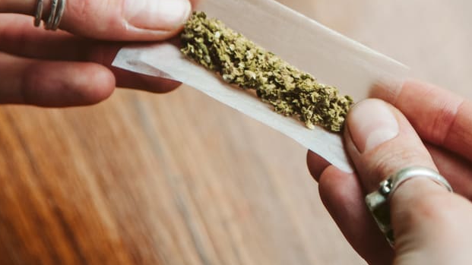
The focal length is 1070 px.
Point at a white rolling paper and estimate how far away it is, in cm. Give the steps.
Location: (285, 45)
Endpoints: (125, 47), (396, 87)
Size in the image = sqrt((396 - 125)^2 + (87 - 47)^2) = 274 px
True size: about 9.4 cm
Distance = focal length * true size / size in the image = 1070 * 9.4 / 274 = 36.7 cm
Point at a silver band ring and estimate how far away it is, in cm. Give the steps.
Location: (388, 188)
Endpoints: (372, 217), (432, 168)
Size in the image = sqrt((432 - 372)^2 + (217 - 168)^2) = 77 px
True size: about 2.3 cm
Distance = focal length * true size / size in the image = 1070 * 2.3 / 77 = 32.0 cm
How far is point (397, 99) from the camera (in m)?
0.36
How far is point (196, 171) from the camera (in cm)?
38.6
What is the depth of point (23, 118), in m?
0.39
